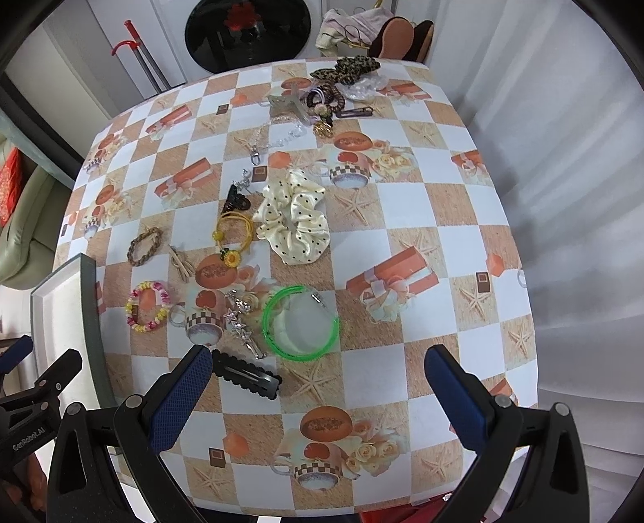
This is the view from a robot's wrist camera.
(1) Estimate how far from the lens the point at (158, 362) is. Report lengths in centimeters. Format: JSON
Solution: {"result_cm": 23.7}
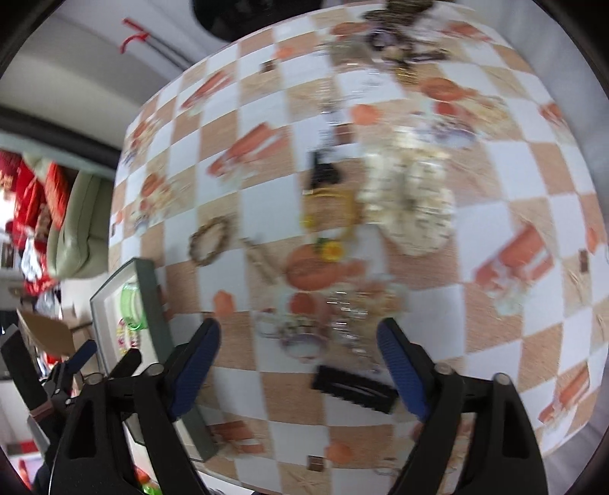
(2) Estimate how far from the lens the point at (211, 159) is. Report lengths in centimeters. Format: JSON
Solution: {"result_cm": 26.4}
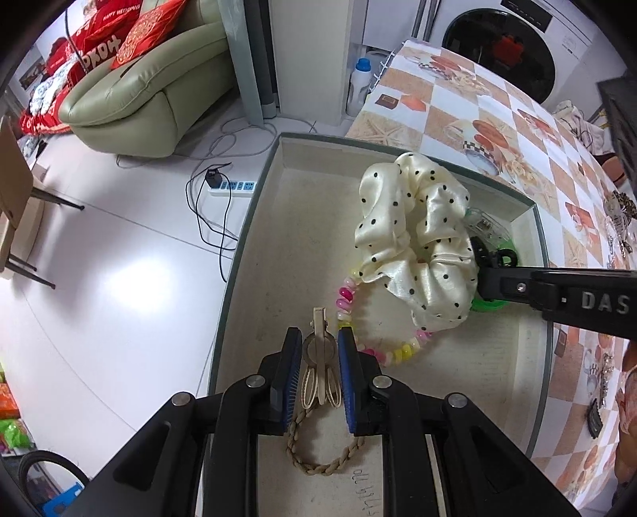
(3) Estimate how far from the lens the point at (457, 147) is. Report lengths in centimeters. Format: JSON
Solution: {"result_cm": 19.8}
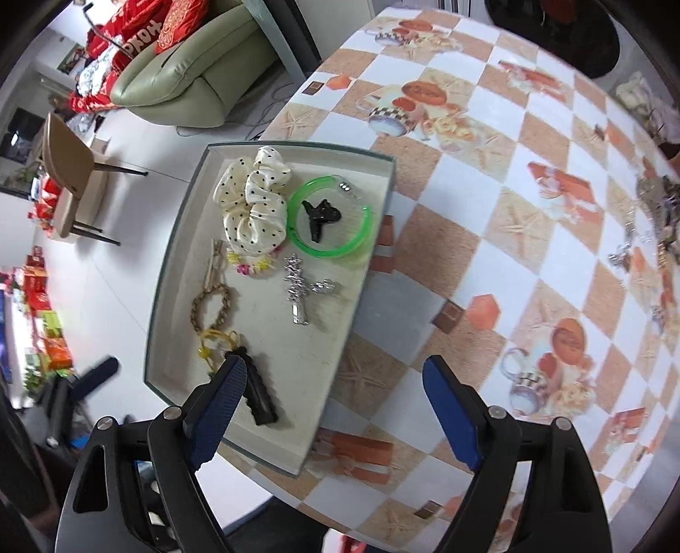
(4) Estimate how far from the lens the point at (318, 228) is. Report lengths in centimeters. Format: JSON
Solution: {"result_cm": 22.7}
